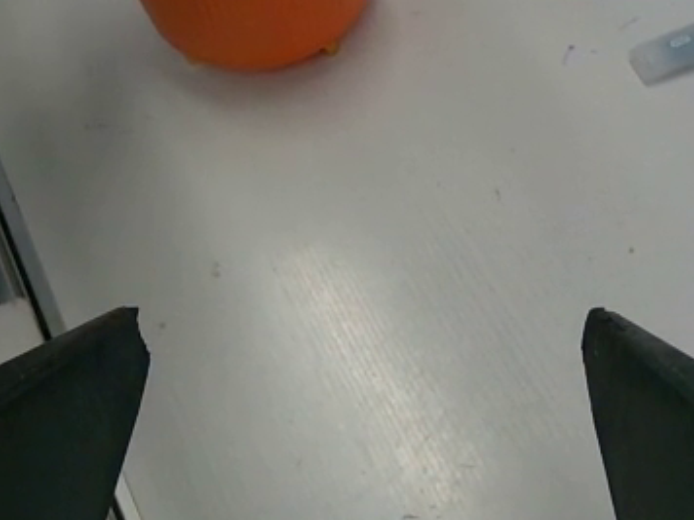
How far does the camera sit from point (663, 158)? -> Approx. 419 millimetres
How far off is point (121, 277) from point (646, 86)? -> Approx. 321 millimetres
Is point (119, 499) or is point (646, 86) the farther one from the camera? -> Point (646, 86)
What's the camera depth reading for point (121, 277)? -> Approx. 424 millimetres
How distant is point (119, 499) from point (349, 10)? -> Approx. 294 millimetres
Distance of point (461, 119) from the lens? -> Approx. 445 millimetres
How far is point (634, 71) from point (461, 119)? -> Approx. 111 millimetres
